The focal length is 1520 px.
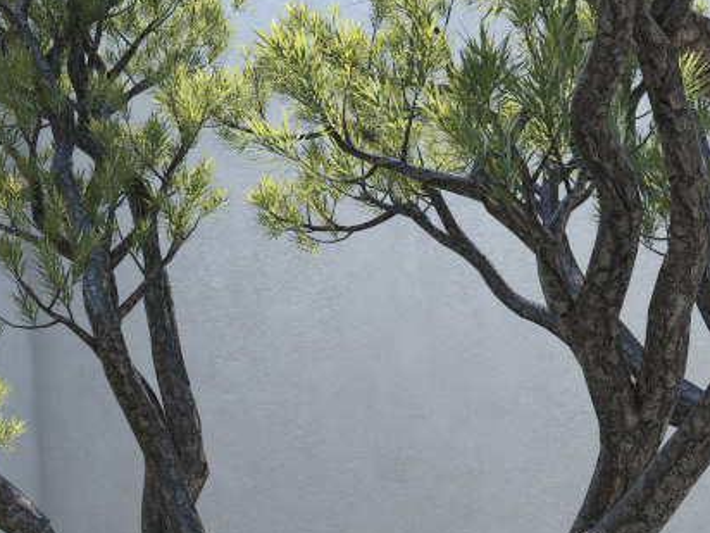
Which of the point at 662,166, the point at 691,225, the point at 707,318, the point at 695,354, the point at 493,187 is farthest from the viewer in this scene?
the point at 695,354

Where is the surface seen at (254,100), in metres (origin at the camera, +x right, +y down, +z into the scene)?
(-0.15, -0.25, 2.27)

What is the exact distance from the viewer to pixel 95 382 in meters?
4.34

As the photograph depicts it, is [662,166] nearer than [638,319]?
Yes

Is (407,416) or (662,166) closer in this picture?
(662,166)

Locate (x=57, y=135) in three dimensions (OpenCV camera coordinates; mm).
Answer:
(-347, -153, 1785)

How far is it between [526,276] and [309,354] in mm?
647

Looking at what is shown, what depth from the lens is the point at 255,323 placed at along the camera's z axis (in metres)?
4.30

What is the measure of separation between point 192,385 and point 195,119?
2.57 m

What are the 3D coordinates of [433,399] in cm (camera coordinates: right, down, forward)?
(22, 37, 426)

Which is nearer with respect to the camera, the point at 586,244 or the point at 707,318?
the point at 707,318

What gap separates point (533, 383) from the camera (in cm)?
424

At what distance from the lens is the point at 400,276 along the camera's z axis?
427cm

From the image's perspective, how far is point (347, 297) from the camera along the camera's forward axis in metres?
4.28

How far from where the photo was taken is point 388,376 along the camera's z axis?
4.28 meters

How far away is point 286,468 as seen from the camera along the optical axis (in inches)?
169

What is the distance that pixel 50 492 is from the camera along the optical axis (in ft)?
14.3

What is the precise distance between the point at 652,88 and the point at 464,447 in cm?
342

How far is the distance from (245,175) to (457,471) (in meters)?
1.03

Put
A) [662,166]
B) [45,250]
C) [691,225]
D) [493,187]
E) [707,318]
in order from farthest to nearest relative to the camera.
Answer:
[707,318] → [662,166] → [45,250] → [493,187] → [691,225]

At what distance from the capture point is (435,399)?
4263 millimetres

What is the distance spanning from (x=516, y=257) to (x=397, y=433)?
1.95ft

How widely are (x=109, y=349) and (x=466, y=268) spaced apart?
8.95 feet
